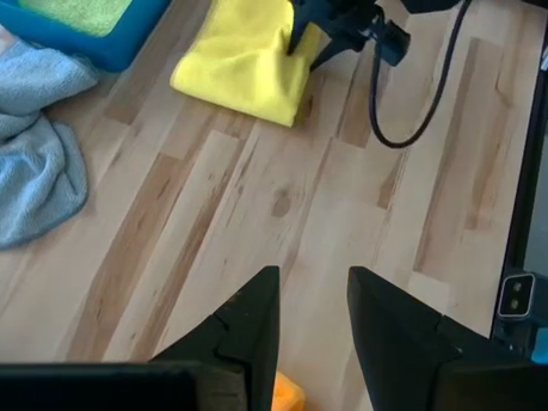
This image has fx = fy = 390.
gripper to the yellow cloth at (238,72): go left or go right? Left
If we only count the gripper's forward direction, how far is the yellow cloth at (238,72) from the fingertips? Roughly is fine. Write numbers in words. Thirty-eight centimetres
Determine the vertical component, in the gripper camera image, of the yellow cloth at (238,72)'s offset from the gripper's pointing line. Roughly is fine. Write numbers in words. Up: six centimetres
